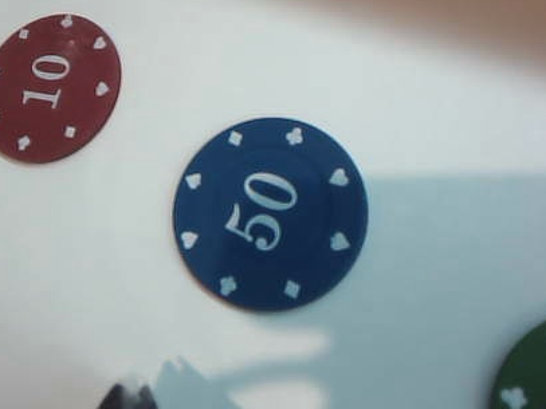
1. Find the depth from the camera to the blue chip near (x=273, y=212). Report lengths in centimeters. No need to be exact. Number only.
12
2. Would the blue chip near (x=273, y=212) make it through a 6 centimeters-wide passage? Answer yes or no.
yes
